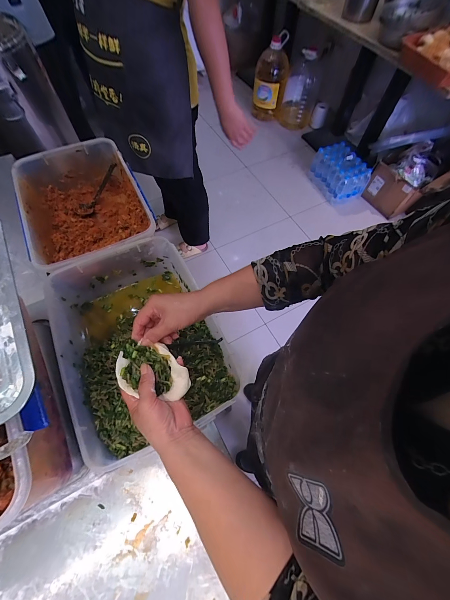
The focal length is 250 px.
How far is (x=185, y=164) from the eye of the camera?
1193mm

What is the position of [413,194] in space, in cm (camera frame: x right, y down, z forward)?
(132.1, -73.2, 179.9)

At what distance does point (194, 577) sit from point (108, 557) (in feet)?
0.473

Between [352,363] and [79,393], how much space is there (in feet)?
1.563

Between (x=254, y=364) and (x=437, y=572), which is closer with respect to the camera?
(x=437, y=572)

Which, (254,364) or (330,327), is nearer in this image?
(330,327)

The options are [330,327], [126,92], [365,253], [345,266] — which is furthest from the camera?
[126,92]

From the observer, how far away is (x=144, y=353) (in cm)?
38.5

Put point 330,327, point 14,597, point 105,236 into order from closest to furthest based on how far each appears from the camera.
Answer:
point 330,327 < point 14,597 < point 105,236

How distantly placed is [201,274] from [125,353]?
1.428 m

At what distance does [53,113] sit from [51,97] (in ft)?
0.215

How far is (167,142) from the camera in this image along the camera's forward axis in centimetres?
109.7

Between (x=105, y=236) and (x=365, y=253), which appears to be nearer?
(x=365, y=253)

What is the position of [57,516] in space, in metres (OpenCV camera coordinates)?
(-0.289, 0.375, 0.432)

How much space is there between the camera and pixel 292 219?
6.509ft

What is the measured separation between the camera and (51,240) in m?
0.762

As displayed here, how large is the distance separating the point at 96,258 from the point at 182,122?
0.776 metres

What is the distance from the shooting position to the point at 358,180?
1873mm

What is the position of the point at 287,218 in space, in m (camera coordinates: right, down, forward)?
(0.482, -0.619, 1.973)

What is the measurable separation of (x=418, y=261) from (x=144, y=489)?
0.538 meters

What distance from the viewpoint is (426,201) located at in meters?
1.916

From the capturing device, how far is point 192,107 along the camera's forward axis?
1.005 m

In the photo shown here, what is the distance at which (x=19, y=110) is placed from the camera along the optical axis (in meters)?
1.083
